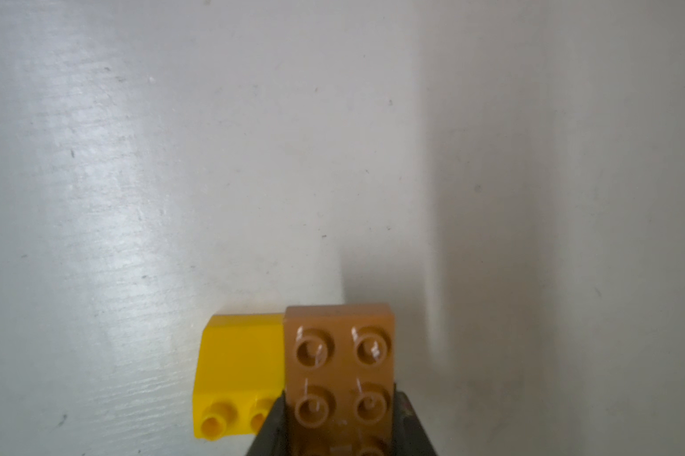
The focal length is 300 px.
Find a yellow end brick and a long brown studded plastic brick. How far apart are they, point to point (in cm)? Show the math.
Yellow end brick: pixel (240, 379), depth: about 10.7 cm
Long brown studded plastic brick: pixel (337, 339), depth: about 8.6 cm
Gap in the image plane: about 4.0 cm
Depth gap = 10.7 - 8.6 = 2.1 cm
Distance = sqrt(gap in the image plane^2 + depth gap^2) = sqrt(4.0^2 + 2.1^2) = 4.5 cm
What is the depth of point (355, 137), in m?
0.130
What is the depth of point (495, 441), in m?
0.175
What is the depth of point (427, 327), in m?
0.153
